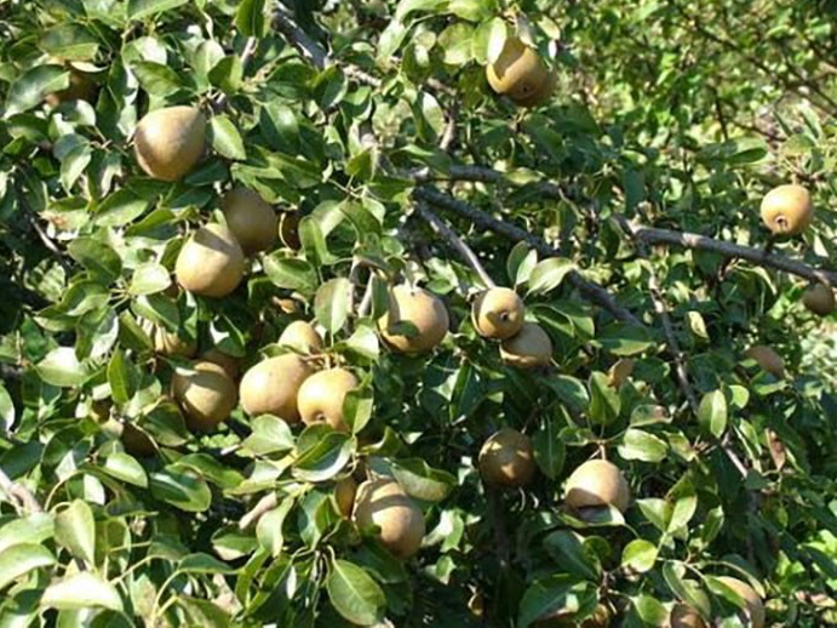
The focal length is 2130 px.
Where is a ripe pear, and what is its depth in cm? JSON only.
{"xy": [390, 515], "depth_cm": 190.5}
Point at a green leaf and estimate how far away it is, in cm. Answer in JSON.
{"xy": [81, 593], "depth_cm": 171.3}
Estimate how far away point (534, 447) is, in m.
2.217
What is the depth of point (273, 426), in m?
1.937
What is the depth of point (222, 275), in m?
2.027
